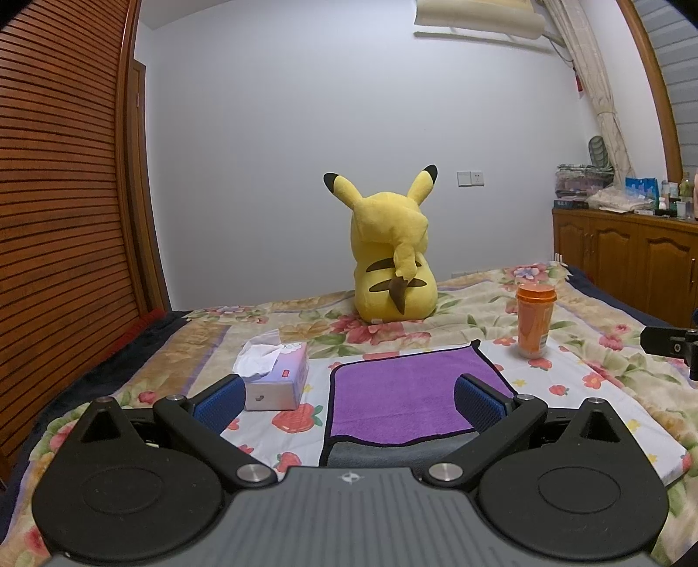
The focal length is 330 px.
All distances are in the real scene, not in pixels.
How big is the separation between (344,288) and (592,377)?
1.564m

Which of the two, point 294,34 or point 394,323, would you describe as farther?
point 294,34

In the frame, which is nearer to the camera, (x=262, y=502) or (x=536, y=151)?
(x=262, y=502)

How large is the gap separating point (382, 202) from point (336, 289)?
1130 mm

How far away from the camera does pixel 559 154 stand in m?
1.672

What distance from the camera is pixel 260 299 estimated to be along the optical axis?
75.78 inches

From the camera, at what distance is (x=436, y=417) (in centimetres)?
43.2

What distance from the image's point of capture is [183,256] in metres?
1.833

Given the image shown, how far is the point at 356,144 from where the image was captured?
5.564 ft

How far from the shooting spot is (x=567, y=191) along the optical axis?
5.318ft

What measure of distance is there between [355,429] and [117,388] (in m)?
0.505

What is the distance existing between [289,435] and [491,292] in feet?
2.699

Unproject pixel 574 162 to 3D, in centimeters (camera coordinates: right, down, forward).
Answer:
(150.5, -94.7, 167.7)

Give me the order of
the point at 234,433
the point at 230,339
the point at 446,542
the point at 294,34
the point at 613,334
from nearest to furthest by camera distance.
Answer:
1. the point at 446,542
2. the point at 234,433
3. the point at 613,334
4. the point at 230,339
5. the point at 294,34

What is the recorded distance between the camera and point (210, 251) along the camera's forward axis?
183.1 centimetres

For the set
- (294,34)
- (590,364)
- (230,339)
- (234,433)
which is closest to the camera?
(234,433)

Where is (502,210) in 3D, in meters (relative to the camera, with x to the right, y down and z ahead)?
(0.928, -0.565, 1.805)

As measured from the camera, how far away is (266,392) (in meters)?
0.488

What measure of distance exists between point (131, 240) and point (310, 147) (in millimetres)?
1186

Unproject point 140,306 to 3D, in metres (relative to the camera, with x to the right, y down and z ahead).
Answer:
(-0.666, 0.014, 0.864)

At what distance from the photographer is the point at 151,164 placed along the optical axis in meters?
1.653

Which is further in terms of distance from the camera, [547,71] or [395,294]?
[547,71]

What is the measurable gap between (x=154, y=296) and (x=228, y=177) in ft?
3.503
